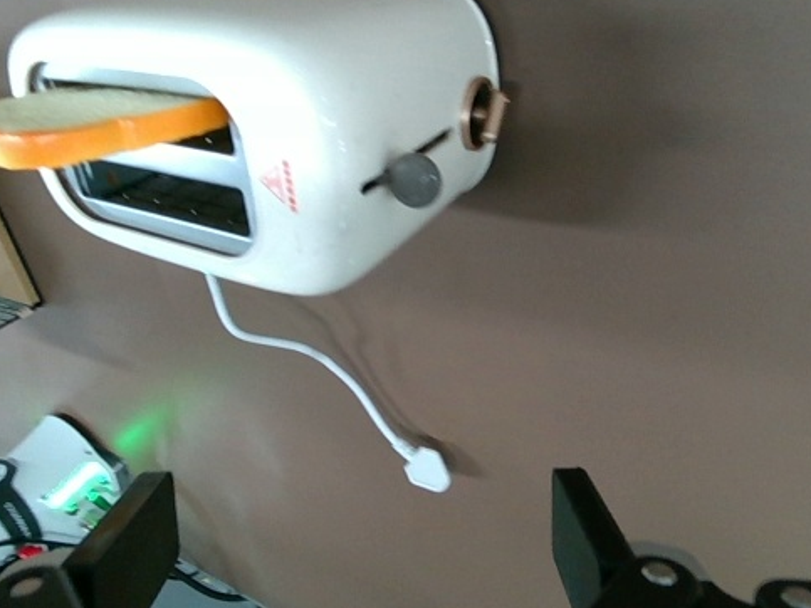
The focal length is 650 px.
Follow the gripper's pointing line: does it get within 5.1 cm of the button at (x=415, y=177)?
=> no
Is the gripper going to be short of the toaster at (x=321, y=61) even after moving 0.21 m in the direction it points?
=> no
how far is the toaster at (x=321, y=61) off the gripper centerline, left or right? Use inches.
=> 1.0 in left, approximately.
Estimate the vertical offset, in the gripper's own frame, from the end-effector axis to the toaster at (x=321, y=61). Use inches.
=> It's 4.4 in up.
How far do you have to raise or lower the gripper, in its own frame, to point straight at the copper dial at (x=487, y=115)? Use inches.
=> Move the gripper 3.8 in up.
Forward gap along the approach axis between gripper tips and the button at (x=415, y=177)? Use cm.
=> I'd say 12.7 cm.
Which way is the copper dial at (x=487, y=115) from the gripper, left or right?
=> Right for the copper dial at (x=487, y=115).
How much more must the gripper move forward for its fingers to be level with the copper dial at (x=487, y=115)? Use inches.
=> 8.0 in from the fingertips.
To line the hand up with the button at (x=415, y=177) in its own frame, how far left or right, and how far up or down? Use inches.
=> It's 0.4 in right and 2.6 in up.
